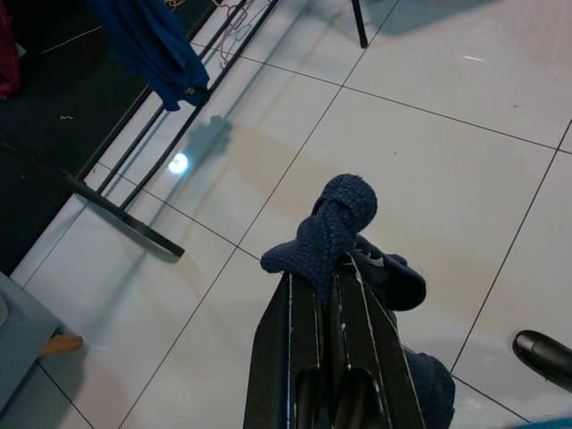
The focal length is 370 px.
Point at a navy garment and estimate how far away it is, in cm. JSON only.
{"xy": [146, 33], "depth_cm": 79.6}
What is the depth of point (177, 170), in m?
1.133
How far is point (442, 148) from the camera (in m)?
0.931
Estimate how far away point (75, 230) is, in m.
1.181
